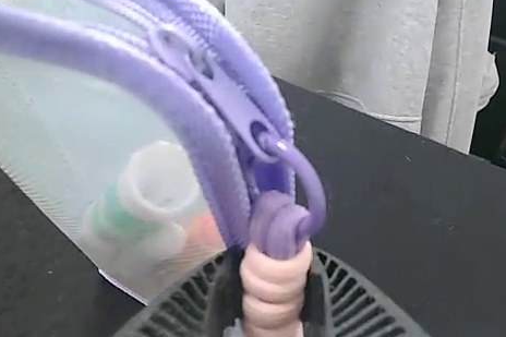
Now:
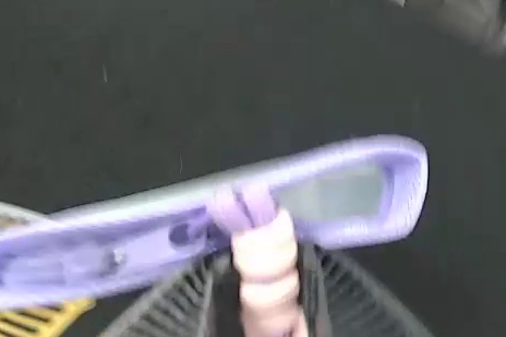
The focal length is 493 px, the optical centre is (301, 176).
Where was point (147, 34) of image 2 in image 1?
hidden
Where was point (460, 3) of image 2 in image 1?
out of view
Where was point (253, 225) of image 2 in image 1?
moved
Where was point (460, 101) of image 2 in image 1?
out of view
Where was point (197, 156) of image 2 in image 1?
hidden
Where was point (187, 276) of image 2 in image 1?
on the gripper
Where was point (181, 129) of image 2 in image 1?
hidden
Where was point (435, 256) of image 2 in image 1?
out of view
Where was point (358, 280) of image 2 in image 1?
on the gripper
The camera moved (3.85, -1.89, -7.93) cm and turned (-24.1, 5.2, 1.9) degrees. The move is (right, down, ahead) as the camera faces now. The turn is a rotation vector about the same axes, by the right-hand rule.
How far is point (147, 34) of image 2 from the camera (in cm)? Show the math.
Same point in image 1: hidden, so can't triangulate
Estimated depth: about 38.0 cm
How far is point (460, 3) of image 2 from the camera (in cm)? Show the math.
Same point in image 1: out of view, so can't triangulate
Estimated depth: about 172.3 cm
